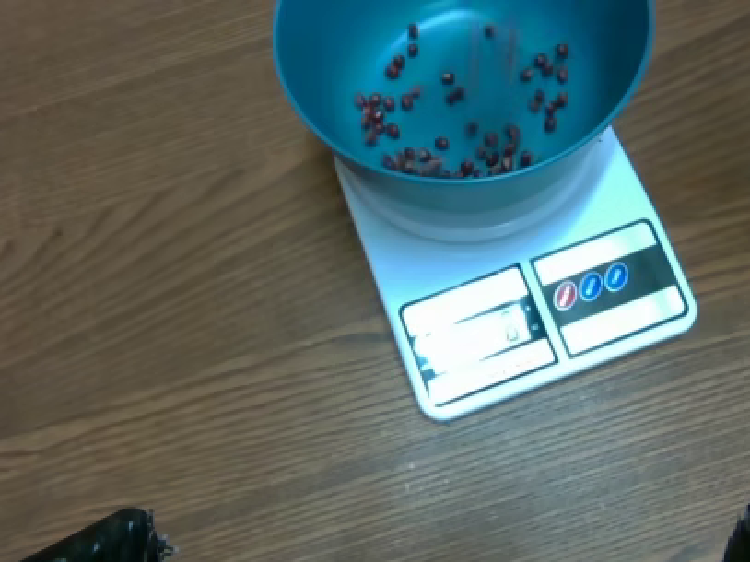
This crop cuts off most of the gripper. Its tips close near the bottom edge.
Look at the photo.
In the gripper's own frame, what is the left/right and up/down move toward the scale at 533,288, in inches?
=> 1.7 in to the right / 1.7 in down.
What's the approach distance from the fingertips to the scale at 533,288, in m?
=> Approximately 0.217 m.
